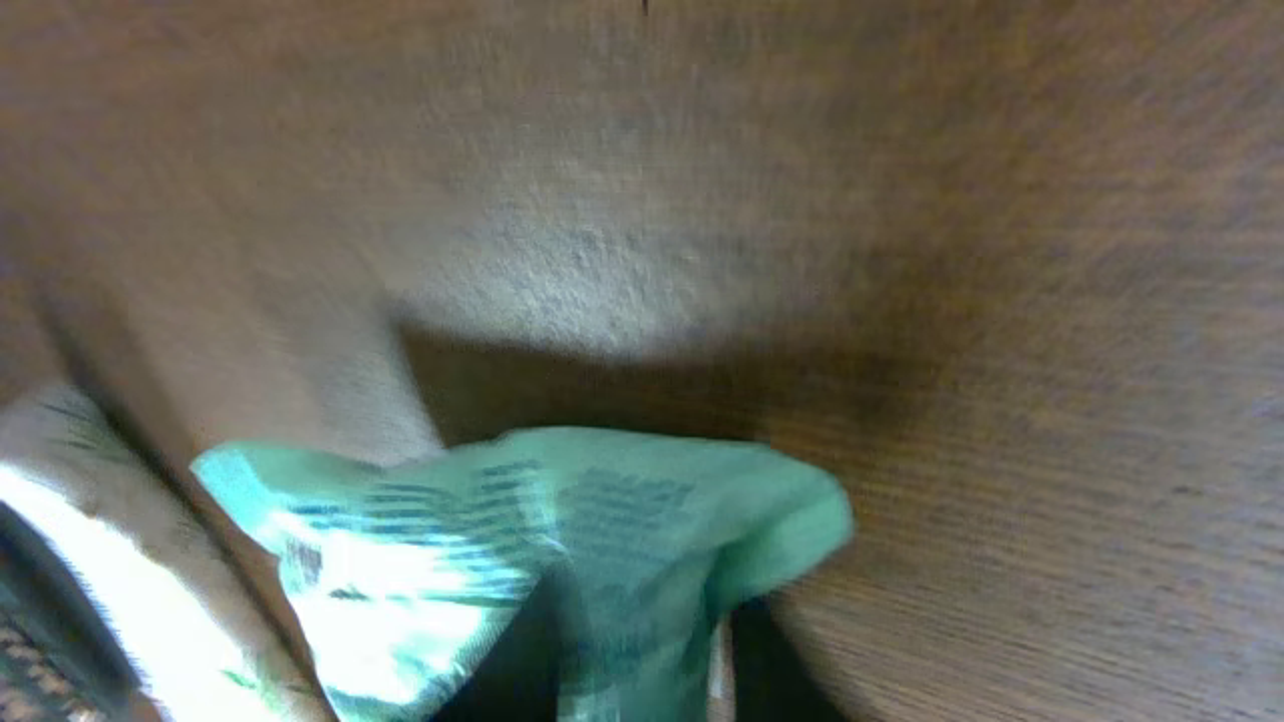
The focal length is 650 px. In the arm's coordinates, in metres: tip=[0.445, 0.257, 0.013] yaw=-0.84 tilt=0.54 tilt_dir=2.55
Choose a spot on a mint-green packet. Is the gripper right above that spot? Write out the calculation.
Mint-green packet: pixel (675, 524)
Where the gripper would land: (695, 512)
Error right in the image ≈ 0.007 m, after correcting for the viewing angle (in raw pixels, the point is left of the landing spot)
Error up in the image ≈ 0.021 m
Image right, in the arm's axes = (cos(yaw), sin(yaw)) = (cos(-0.84), sin(-0.84)) = (0.667, -0.745)
Image up, in the arm's axes = (-sin(yaw), cos(yaw)) = (0.745, 0.667)
Move = error right × image right + error up × image up = 0.007 × (0.667, -0.745) + 0.021 × (0.745, 0.667) = (0.020, 0.009) m
Goal = tip + move = (0.445, 0.257) + (0.020, 0.009) = (0.465, 0.266) m
Length of the move = √(0.020² + 0.009²) = 0.022 m
Lined up (within 0.02 m)? 0.022 ≥ 0.02, so no
